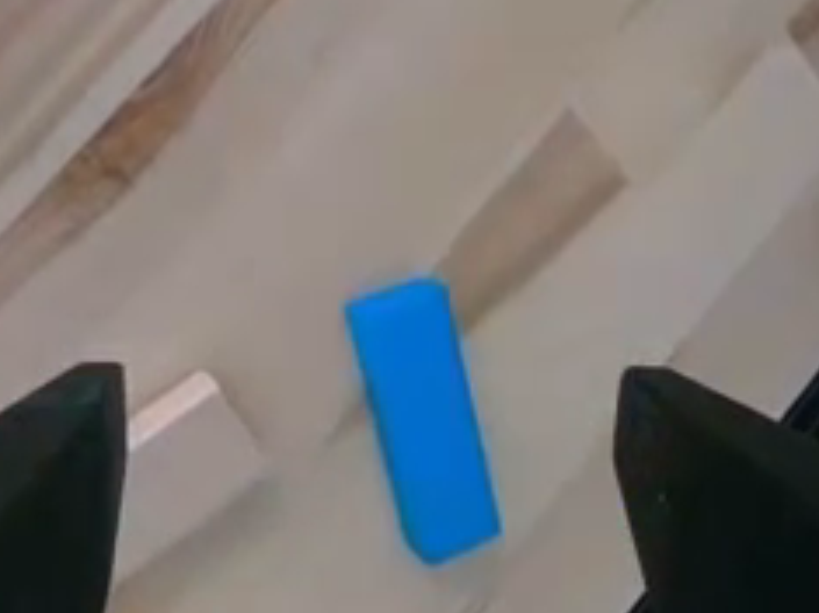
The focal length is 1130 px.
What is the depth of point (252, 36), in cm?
28.5
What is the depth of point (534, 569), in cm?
34.0
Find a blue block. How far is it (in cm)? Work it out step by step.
Position in the image: (402, 318)
Endpoints: (392, 288), (461, 551)
Size in the image = √((461 − 392)² + (551 − 288)²) = 272 px
True size ≈ 7.8 cm
Distance from the camera = focal length × true size ÷ size in the image = 1130 × 7.8 ÷ 272 = 32.4 cm
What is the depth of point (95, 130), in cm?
27.5
